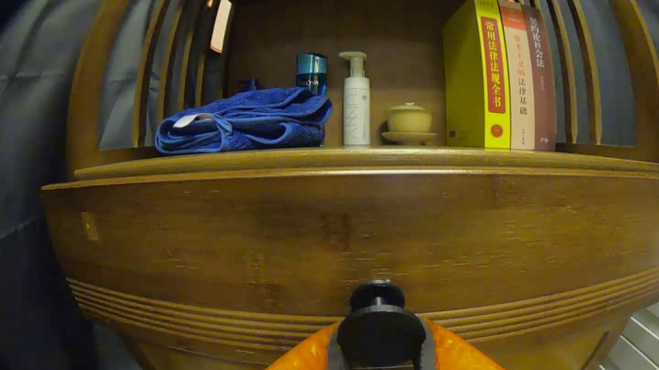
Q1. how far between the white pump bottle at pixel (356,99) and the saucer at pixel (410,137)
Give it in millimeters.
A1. 135 millimetres

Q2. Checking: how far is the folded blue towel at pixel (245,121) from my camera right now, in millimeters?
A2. 303 millimetres

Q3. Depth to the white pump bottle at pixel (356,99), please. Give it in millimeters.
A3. 548 millimetres

